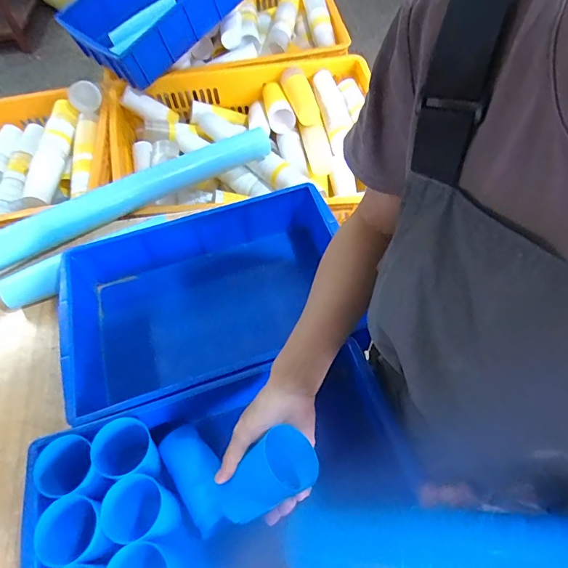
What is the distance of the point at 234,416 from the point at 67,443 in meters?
0.216

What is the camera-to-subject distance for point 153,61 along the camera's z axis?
3.172 feet

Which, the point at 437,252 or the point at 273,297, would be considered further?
the point at 273,297

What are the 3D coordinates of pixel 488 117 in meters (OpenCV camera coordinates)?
(0.112, -0.092, 0.225)

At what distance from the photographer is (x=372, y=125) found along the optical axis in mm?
318

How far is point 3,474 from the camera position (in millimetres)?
546

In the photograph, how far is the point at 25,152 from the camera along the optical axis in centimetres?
96.9

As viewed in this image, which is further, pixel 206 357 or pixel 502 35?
pixel 206 357

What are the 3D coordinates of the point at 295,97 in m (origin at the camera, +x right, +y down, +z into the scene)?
(0.029, -0.447, 0.983)

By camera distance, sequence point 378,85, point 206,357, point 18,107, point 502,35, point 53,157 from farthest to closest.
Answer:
point 18,107 → point 53,157 → point 206,357 → point 378,85 → point 502,35

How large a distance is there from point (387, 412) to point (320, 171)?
2.204 ft

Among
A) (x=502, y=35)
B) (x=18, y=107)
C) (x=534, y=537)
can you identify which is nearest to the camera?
(x=502, y=35)

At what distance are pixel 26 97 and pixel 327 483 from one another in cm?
110.1

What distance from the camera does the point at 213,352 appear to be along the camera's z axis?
2.124 ft

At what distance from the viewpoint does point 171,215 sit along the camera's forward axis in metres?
0.787

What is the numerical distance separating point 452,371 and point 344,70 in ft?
3.161

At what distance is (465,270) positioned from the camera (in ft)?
0.797

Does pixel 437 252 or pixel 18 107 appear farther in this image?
pixel 18 107

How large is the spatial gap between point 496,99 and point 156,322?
21.67 inches

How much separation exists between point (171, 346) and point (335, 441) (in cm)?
31.5

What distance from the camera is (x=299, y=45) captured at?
112.0 cm

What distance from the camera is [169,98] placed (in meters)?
1.056

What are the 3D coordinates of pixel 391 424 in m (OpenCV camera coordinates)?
(0.108, 0.142, 0.413)
